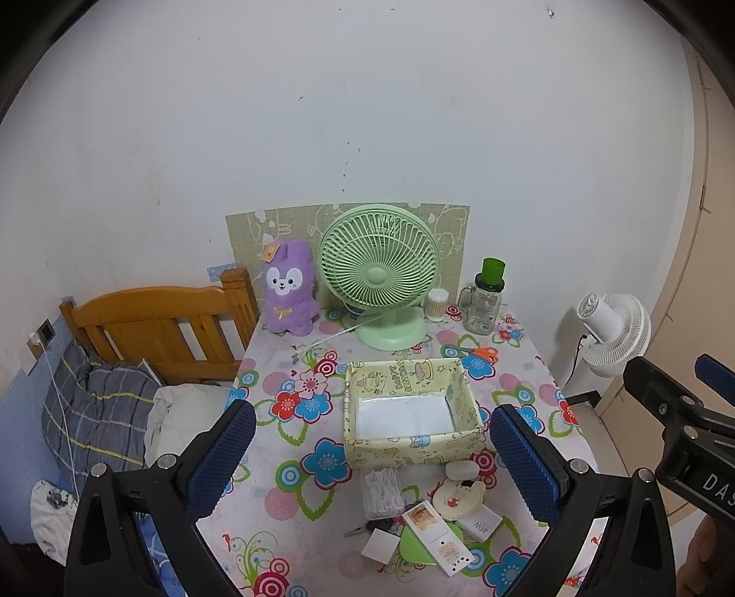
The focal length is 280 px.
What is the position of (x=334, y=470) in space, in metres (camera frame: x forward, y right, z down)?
(0.408, -0.058, 0.241)

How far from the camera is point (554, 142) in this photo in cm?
50.0

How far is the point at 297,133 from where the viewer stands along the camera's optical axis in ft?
1.629

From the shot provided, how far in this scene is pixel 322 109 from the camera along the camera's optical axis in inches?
18.35

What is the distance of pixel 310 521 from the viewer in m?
0.336

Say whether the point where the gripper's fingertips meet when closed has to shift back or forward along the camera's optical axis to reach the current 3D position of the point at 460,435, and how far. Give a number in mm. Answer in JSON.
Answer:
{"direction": "forward", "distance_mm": 223}

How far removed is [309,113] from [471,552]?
83.9cm

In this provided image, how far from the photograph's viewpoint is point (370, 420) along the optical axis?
0.477 meters

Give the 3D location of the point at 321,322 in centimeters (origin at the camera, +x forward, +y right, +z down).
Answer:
(72.0, -12.6, 0.4)

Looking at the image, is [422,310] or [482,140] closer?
[482,140]

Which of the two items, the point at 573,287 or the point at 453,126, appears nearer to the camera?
the point at 453,126

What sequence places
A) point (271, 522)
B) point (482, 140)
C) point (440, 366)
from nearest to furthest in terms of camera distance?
1. point (271, 522)
2. point (440, 366)
3. point (482, 140)

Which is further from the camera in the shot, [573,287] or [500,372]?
[573,287]

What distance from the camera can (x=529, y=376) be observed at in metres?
0.552

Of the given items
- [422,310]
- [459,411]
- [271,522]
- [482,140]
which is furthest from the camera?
[422,310]

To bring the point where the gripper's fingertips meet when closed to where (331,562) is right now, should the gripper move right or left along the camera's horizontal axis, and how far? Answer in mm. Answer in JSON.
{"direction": "left", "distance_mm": 55}

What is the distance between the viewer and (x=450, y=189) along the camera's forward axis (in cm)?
59.5

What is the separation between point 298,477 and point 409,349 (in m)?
0.368

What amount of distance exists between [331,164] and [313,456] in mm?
583

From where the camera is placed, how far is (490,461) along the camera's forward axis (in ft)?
1.332

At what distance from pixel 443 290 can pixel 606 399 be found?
1.282m

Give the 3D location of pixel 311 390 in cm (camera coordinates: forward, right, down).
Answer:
(54.5, -11.9, 13.8)

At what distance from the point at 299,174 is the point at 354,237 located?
0.845ft

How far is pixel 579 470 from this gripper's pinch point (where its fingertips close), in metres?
0.096

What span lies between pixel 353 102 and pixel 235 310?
0.594m

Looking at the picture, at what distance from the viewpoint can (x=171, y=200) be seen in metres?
0.540

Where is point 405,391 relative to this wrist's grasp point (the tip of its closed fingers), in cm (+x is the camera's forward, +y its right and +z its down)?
(37.4, 6.4, 9.5)
